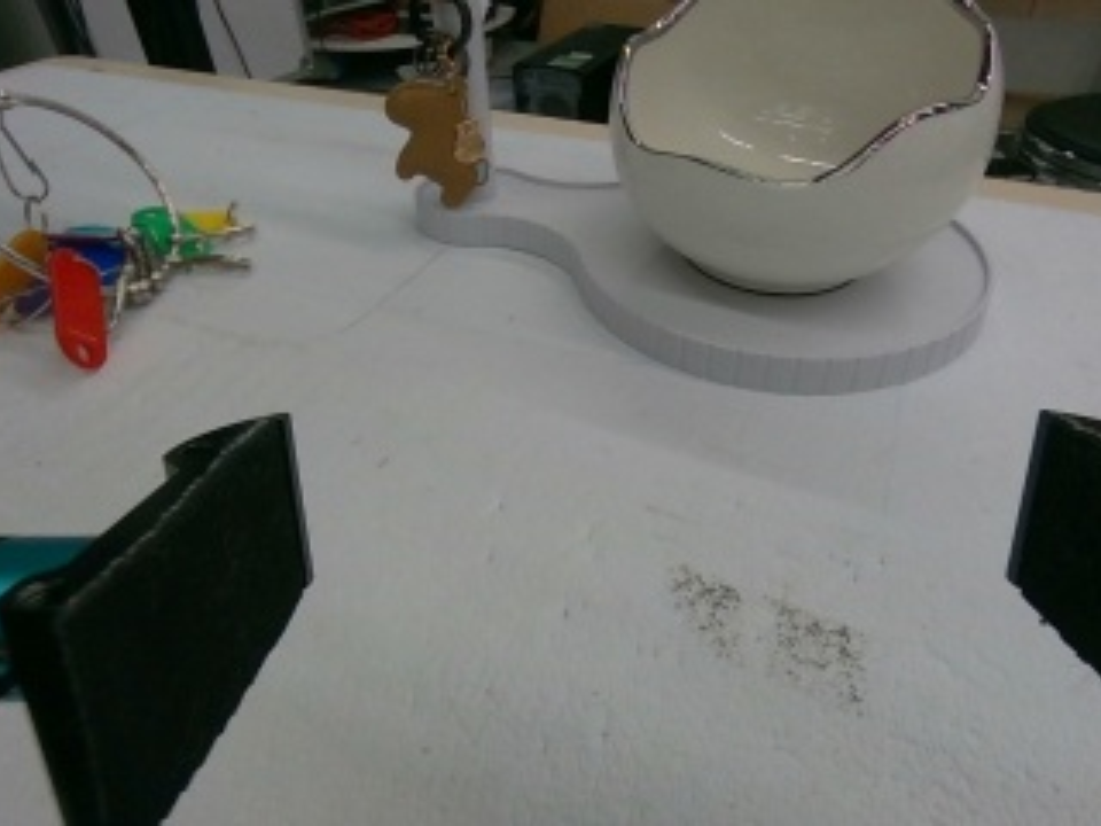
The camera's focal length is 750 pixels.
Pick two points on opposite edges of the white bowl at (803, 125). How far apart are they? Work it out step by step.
True size: about 12.4 cm
Opposite edges: (614, 146), (992, 146)
Size in pixels = 992 - 614 = 378 px
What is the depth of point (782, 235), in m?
0.241
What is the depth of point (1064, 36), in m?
1.579
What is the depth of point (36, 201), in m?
0.369
